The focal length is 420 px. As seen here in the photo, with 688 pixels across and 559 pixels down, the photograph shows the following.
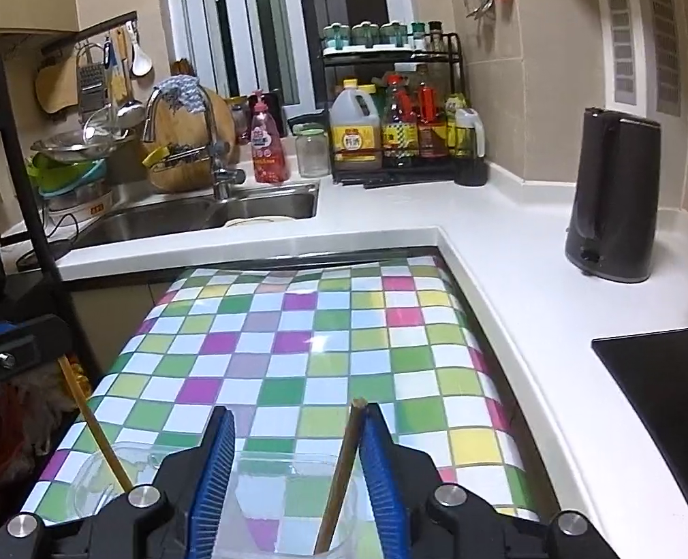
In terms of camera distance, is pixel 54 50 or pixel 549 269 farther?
pixel 54 50

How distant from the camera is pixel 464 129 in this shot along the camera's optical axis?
0.983m

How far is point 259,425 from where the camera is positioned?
1.365 feet

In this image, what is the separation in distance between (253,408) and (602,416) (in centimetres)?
36.4

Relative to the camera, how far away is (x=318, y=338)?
1.802 feet

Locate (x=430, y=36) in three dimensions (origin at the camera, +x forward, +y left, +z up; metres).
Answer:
(1.034, -0.263, 0.694)

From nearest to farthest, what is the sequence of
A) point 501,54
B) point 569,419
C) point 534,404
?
1. point 569,419
2. point 534,404
3. point 501,54

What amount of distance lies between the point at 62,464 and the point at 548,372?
525mm

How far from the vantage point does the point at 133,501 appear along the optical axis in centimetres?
6.9

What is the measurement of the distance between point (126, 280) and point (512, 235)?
773 millimetres

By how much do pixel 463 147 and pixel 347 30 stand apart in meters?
0.444

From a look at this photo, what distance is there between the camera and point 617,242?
51.7cm

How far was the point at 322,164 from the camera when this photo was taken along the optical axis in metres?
1.225

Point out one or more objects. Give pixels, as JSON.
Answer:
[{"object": "clear plastic container", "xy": [288, 545]}]

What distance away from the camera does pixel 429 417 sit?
1.328ft

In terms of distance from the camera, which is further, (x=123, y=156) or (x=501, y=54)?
(x=123, y=156)

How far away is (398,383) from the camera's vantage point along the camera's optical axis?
459 millimetres

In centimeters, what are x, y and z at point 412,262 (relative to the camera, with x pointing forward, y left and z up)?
(74.5, -12.3, 3.1)
